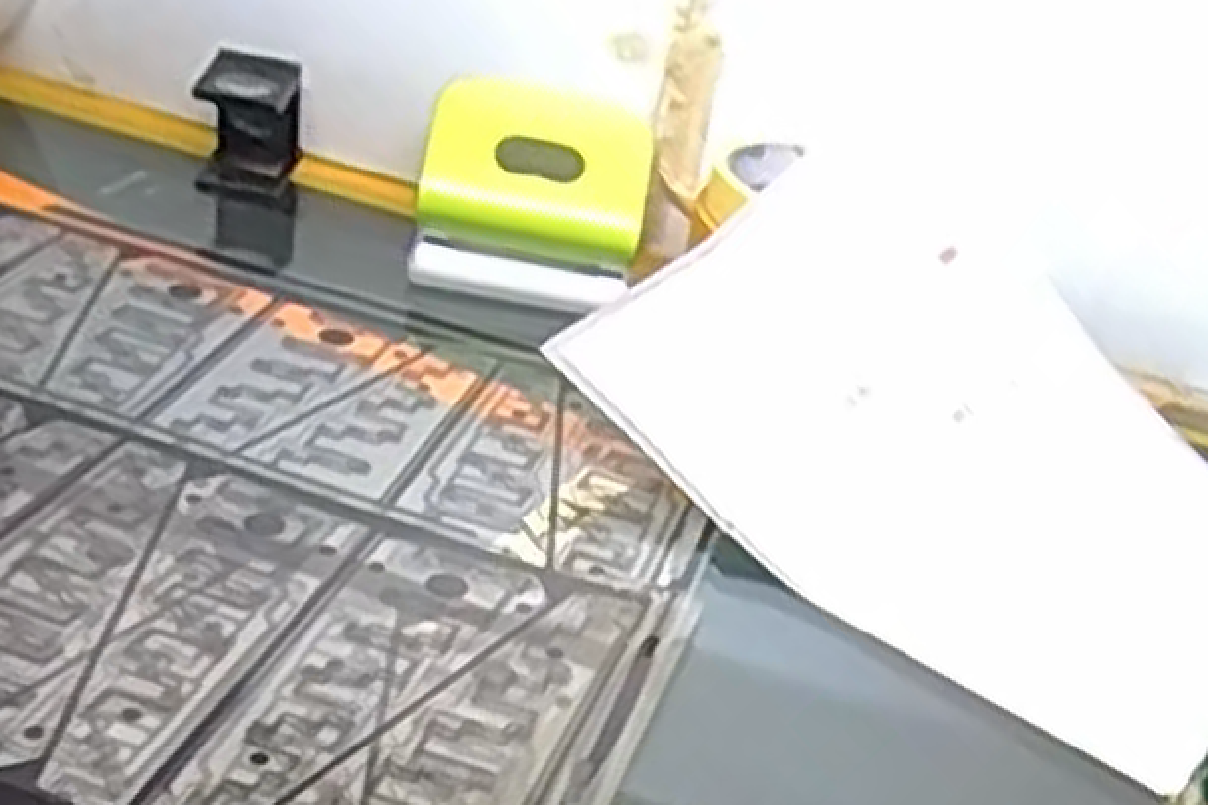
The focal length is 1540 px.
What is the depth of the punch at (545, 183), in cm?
67.2
